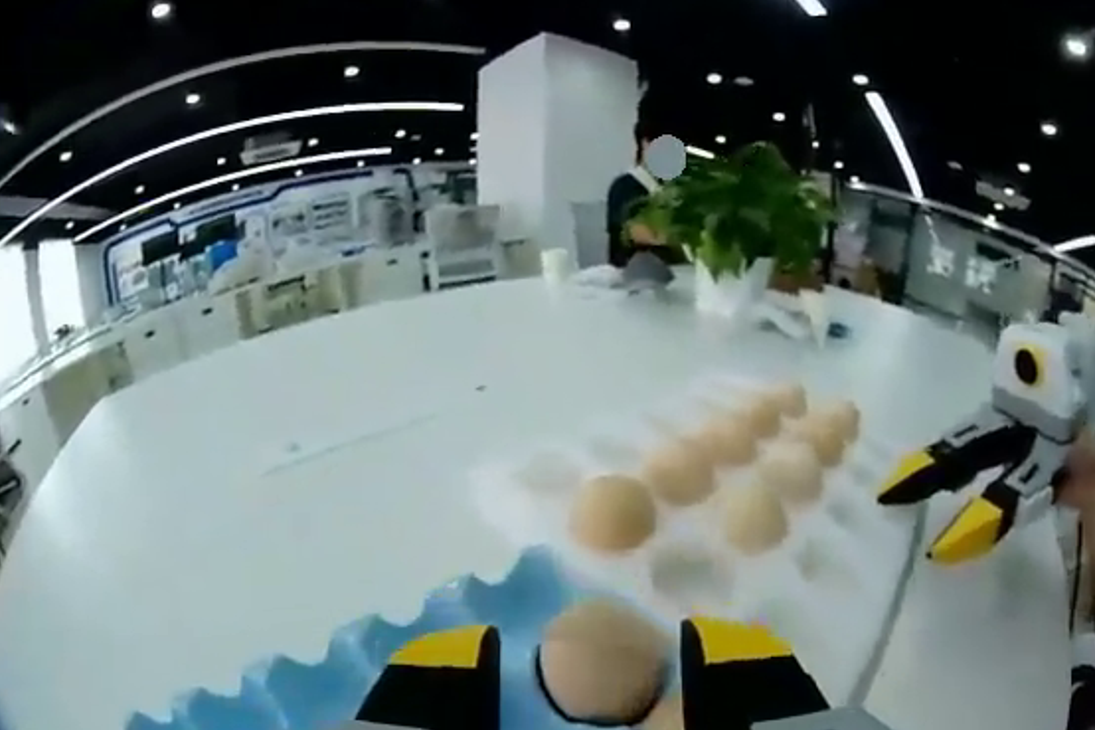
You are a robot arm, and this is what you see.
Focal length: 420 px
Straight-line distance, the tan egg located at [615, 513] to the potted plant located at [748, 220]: 0.56 m.
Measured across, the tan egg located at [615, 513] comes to 0.04 m.
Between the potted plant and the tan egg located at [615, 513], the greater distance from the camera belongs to the potted plant.
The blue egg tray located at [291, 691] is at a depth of 0.11 m.
